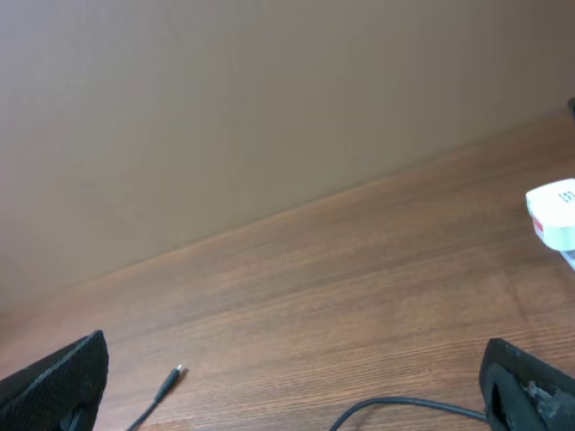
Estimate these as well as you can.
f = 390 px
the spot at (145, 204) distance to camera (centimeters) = 69
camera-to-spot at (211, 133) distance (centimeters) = 61
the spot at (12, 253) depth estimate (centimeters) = 78
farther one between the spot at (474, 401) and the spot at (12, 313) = spot at (12, 313)
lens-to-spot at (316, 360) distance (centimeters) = 34
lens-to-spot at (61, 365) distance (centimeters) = 8
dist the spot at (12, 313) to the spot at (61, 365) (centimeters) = 95
